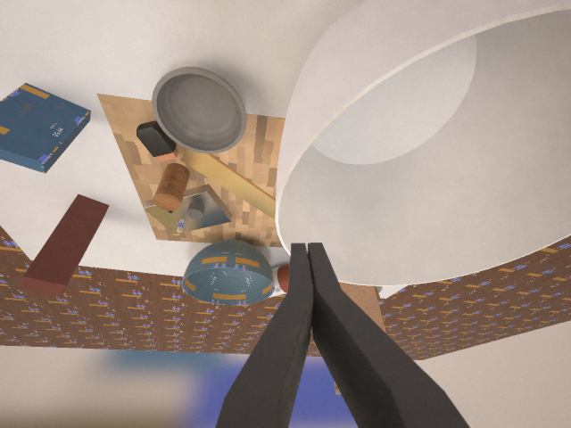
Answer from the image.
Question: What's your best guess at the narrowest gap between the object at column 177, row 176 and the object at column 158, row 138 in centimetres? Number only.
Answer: 1.5

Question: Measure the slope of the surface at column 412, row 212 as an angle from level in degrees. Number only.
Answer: 82

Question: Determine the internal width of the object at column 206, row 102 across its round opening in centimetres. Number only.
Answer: 8.1

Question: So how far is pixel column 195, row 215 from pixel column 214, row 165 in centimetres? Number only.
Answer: 8.5

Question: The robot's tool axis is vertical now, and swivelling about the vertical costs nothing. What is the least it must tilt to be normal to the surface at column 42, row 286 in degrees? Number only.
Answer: 0

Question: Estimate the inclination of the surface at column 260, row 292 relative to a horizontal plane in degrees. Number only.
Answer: 85

